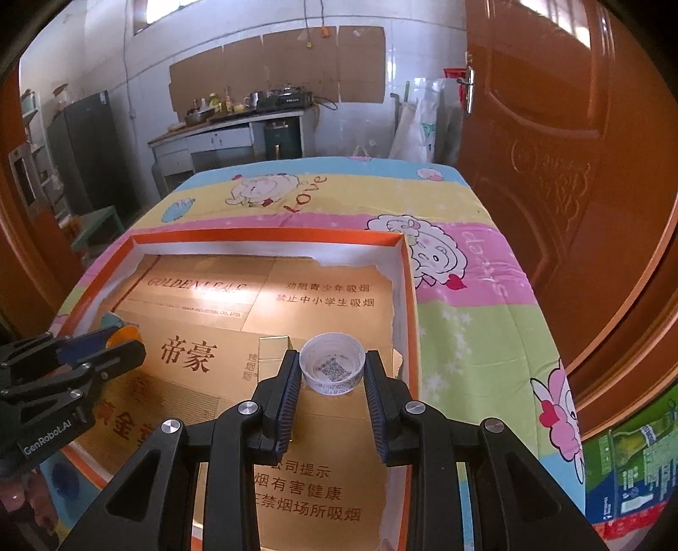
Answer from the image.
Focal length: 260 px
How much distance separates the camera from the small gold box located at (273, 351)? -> The depth is 158 millimeters.
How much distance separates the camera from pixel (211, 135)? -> The depth is 1359 millimeters.
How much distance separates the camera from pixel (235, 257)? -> The depth is 238 millimeters.
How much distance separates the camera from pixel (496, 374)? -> The depth is 148 millimeters.
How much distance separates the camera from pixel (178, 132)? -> The depth is 1338 millimeters.
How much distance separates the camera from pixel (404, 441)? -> The depth is 66 millimeters.
